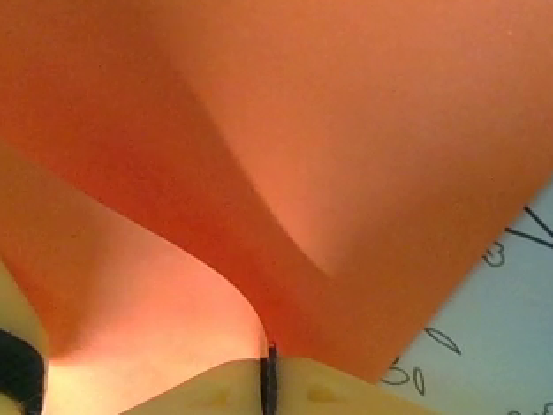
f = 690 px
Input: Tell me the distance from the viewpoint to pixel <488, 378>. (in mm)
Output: roughly 88 mm
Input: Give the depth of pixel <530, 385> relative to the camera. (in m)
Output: roughly 0.084 m
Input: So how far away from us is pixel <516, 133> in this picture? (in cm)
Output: roughly 7.4 cm
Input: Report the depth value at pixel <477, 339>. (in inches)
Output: roughly 3.4 in
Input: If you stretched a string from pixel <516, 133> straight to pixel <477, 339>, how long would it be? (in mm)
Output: roughly 27 mm
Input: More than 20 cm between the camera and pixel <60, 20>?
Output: nope
